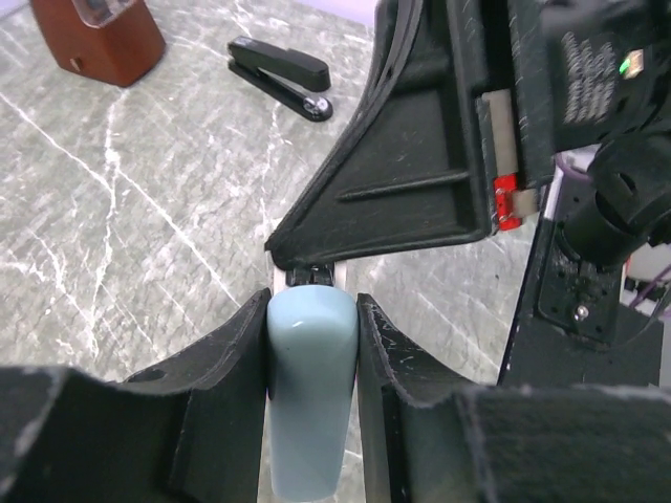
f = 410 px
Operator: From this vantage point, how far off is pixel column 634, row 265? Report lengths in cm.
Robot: Approximately 40.2 cm.
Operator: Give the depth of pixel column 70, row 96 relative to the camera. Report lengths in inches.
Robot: Approximately 18.4 in.
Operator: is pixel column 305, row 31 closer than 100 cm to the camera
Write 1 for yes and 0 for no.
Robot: 1
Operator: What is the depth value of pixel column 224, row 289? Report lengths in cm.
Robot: Approximately 36.1 cm.
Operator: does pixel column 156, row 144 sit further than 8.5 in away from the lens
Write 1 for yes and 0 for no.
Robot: 1
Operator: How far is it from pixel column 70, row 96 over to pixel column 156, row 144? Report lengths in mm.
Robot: Approximately 130 mm.
